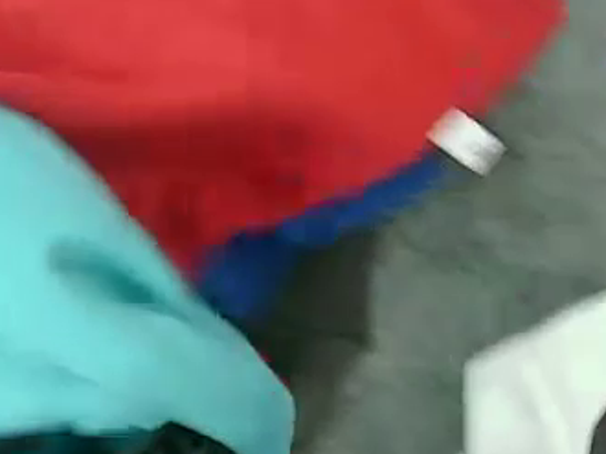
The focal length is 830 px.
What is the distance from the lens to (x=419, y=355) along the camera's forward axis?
0.266 metres

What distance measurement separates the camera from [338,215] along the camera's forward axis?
0.249m

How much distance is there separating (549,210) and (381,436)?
3.53 inches

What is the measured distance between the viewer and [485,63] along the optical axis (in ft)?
0.820

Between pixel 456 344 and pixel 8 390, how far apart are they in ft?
0.545

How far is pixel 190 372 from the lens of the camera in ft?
0.403

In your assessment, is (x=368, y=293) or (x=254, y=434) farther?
(x=368, y=293)

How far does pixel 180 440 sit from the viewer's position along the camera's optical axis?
11.7 centimetres

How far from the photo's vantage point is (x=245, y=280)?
245 mm

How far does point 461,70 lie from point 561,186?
0.050 m

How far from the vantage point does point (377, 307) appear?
0.867ft

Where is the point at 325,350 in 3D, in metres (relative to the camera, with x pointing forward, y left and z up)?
(0.263, -0.007, -0.039)

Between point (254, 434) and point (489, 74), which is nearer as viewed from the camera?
point (254, 434)

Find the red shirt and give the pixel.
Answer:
[195, 35]

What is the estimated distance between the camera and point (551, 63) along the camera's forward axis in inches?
10.27

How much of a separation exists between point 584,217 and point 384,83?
8.1cm

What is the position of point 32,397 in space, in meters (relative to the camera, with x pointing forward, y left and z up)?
(0.131, 0.043, -0.027)

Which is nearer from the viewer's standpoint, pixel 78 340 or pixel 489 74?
pixel 78 340
